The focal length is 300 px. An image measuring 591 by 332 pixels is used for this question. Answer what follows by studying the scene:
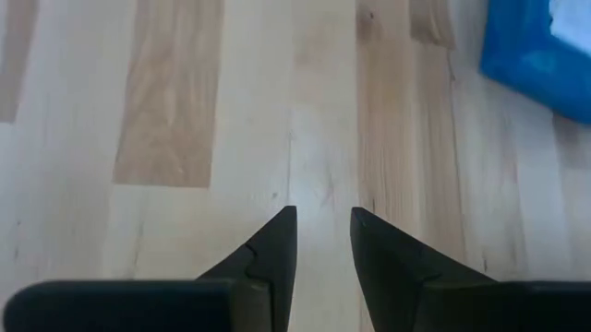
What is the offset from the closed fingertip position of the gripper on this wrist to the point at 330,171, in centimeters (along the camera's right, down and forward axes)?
(0.8, -1.6, 6.6)

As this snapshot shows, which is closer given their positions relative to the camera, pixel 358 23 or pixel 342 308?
pixel 342 308

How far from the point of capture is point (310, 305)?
159 millimetres

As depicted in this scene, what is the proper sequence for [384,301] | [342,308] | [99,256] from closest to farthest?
[384,301] → [99,256] → [342,308]

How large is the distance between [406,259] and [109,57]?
168 millimetres

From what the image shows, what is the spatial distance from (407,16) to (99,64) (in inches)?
7.80

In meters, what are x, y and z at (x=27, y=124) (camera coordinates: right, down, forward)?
(-0.126, -0.020, 0.138)

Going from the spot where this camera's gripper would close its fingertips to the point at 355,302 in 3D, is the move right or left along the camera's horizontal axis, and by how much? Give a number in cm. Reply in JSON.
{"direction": "right", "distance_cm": 2.2}

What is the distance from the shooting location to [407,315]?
6.4 centimetres

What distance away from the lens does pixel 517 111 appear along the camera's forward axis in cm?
22.7

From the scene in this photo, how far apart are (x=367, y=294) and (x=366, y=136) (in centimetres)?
11.6

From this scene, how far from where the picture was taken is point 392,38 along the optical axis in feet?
0.675

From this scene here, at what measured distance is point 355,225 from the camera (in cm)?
9.8

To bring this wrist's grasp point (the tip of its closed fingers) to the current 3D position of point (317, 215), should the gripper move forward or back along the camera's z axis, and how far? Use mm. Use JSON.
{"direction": "forward", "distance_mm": 60}

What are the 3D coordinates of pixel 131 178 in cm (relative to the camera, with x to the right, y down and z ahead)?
(-8.2, 0.5, 14.6)

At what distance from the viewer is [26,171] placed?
5.31 inches

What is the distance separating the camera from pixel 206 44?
0.553ft

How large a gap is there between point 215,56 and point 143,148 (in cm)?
6.5

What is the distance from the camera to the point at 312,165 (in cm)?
17.3

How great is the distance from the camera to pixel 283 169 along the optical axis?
0.552ft

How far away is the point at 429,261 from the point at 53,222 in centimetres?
15.6

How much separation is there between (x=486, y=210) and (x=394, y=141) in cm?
8.1

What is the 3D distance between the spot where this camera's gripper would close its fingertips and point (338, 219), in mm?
65

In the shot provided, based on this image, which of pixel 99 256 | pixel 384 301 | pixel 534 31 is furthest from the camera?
pixel 534 31

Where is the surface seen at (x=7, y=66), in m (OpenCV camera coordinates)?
(-0.137, -0.048, 0.140)
